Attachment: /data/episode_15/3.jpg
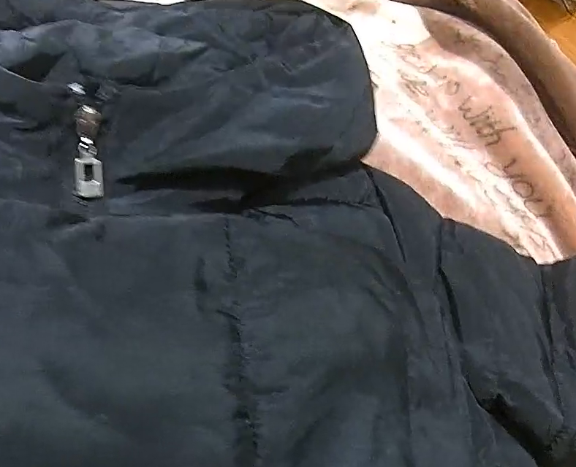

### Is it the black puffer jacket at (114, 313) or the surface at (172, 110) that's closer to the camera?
The black puffer jacket at (114, 313).

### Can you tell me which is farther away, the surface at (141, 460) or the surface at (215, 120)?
The surface at (215, 120).

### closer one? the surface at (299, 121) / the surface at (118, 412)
The surface at (118, 412).

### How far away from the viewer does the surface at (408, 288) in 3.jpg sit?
23.3 centimeters.

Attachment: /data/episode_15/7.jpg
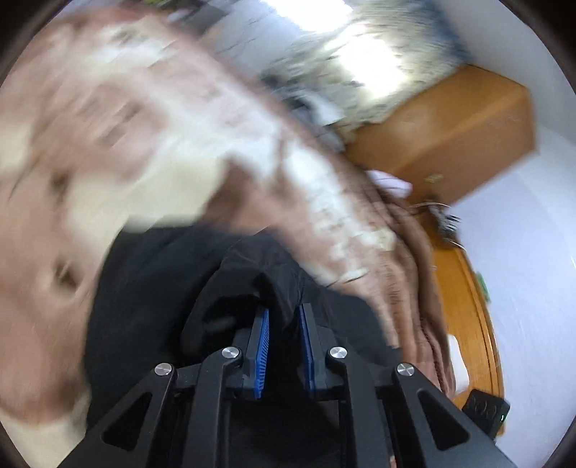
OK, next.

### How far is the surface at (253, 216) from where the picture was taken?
36.2 centimeters.

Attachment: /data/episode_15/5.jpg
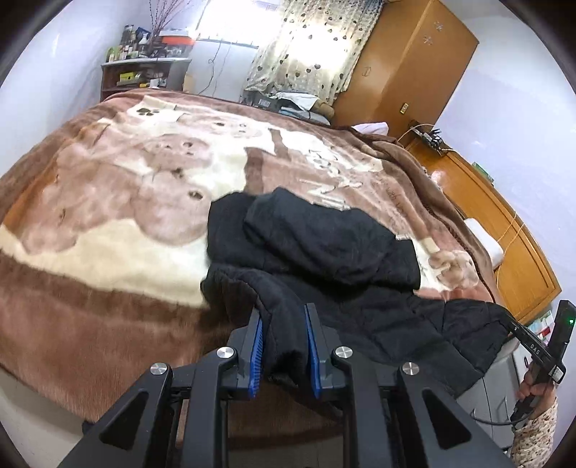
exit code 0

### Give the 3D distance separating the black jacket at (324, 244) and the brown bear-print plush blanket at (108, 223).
43.7 centimeters.

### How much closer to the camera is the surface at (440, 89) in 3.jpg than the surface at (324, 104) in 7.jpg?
80.2 centimeters.

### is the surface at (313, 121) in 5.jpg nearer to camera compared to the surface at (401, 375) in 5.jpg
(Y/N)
N.

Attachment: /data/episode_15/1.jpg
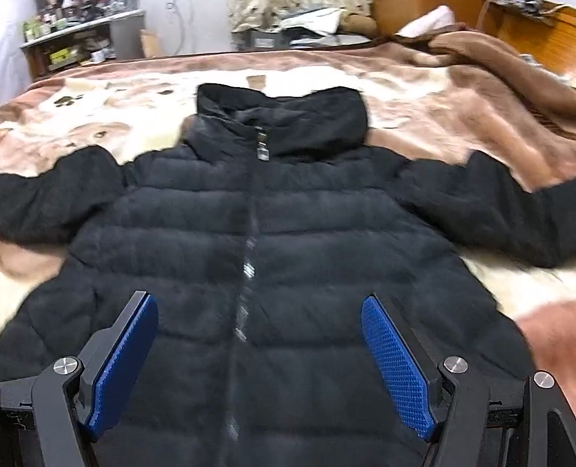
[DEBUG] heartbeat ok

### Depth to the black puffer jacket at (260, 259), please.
36.3 centimeters.

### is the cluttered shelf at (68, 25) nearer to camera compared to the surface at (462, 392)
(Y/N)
N.

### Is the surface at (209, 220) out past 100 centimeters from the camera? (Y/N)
N.

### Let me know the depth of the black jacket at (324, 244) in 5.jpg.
40.0 centimeters.

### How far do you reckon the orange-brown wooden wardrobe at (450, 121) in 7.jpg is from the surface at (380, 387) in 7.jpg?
151.7 centimeters.

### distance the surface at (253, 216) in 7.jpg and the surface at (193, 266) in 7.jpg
20.0 centimeters.

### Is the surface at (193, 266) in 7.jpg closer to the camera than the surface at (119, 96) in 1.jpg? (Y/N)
Y.

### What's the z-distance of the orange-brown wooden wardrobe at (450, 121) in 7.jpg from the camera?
89.4 centimeters.

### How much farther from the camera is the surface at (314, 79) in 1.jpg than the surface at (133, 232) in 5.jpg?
54.5 centimeters.

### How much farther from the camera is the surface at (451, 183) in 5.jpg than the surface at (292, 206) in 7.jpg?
57.6 centimeters.

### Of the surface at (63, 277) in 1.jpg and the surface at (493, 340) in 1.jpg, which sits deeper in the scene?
The surface at (63, 277) in 1.jpg.

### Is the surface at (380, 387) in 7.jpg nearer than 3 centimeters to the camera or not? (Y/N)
N.

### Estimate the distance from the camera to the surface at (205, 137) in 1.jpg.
51.5 centimeters.

